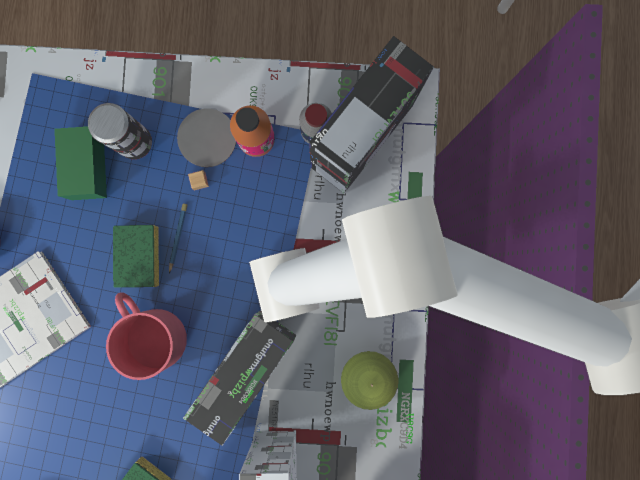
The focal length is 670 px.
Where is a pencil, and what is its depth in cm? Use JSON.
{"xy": [177, 236], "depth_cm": 99.8}
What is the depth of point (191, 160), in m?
1.01
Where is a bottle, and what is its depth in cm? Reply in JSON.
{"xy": [252, 130], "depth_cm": 89.2}
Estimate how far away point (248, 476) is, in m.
0.78
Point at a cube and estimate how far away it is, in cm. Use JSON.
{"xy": [198, 180], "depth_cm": 98.7}
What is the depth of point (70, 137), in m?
0.96
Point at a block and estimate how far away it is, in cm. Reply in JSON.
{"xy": [79, 164], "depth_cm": 95.6}
